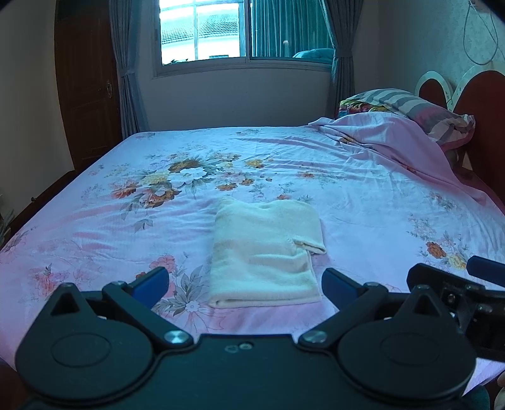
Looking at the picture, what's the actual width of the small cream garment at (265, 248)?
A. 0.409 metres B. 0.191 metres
B
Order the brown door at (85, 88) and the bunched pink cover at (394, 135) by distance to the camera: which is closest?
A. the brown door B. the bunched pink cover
B
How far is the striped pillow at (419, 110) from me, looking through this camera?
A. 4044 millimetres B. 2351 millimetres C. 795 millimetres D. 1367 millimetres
C
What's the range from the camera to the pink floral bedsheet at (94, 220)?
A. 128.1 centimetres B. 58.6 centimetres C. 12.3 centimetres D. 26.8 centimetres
B
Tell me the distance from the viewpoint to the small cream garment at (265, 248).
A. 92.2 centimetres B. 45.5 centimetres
B
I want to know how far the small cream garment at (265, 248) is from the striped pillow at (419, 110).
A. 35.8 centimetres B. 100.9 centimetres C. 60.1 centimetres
B
